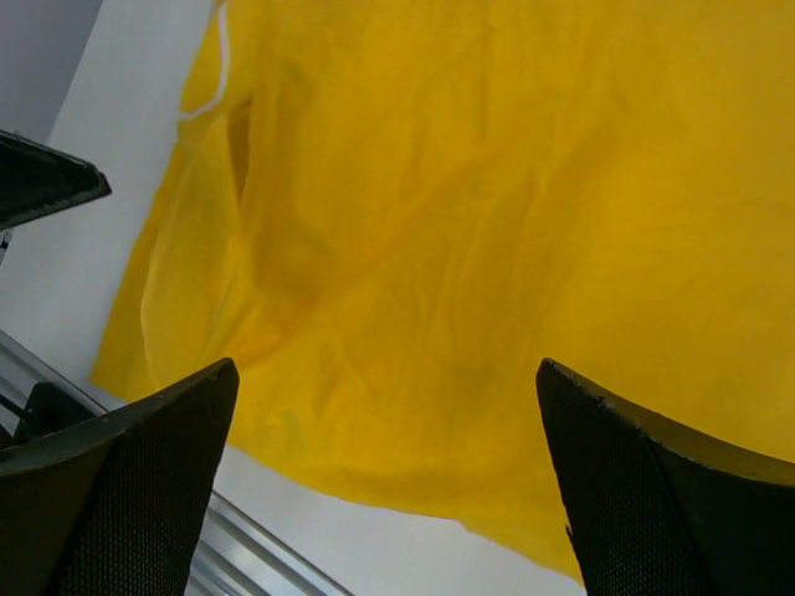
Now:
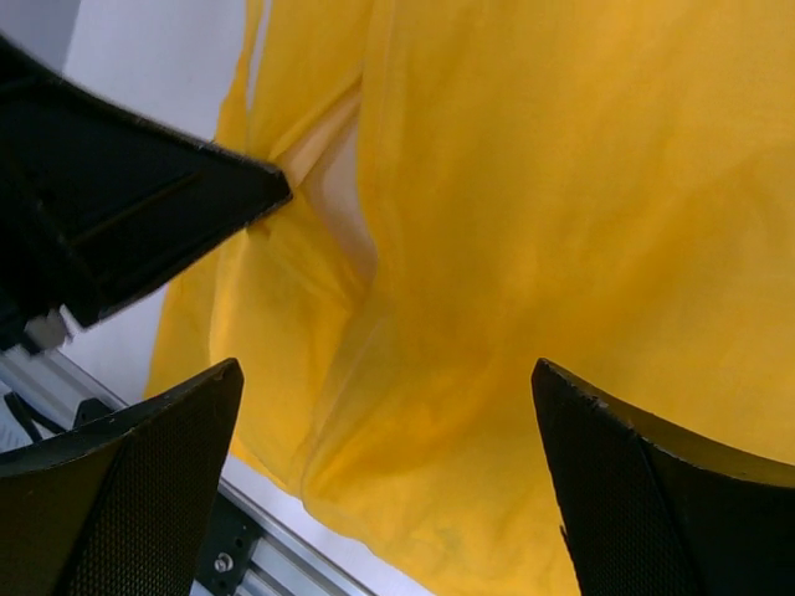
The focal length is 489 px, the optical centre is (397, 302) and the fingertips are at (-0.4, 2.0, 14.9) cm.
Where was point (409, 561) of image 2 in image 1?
[268, 451]
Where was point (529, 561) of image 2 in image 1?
[339, 430]
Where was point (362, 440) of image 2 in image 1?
[234, 349]
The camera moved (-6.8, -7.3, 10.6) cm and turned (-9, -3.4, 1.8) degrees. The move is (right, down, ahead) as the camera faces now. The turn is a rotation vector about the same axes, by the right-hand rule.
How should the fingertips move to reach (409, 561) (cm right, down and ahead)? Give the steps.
In image 1: (268, 451)
Lens distortion: small
Without the rotation = (268, 451) rotated by (9, 3.4, -1.8) degrees = (306, 372)
Shift in y = 372 - 561 = -189 px
Pixels from centre = 372 - 302 = 70 px
Depth = (focal length * move down - pixels from centre * move ahead) / shift = (489 * (-7.3) - 70 * 10.6) / (-189) = (-3569.7 - 742) / (-189) = -4311.7 / (-189) = 22.8 cm
Right of the camera: about 0.6 cm
Down from the camera: about 12.3 cm
Offset = (right, down, depth) - fingertips = (0.6, 12.3, 22.8) - (-0.4, 2.0, 14.9) = (1.0, 10.3, 7.9) cm
If I closed now, would that point be between the fingertips? no
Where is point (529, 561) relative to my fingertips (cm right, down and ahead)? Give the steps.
In image 1: (339, 430)
Lens distortion: small
Without the rotation = (339, 430) rotated by (9, 3.4, -1.8) degrees = (372, 351)
Shift in y = 351 - 561 = -210 px
Pixels from centre = 351 - 302 = 49 px
Depth = (focal length * move down - pixels from centre * move ahead) / shift = (489 * (-7.3) - 49 * 10.6) / (-210) = (-3569.7 - 519.4) / (-210) = -4089.1 / (-210) = 19.5 cm
Right of the camera: about 5.4 cm
Down from the camera: about 10.5 cm
Offset = (right, down, depth) - fingertips = (5.4, 10.5, 19.5) - (-0.4, 2.0, 14.9) = (5.8, 8.5, 4.6) cm
If I closed now, would that point be between the fingertips? no
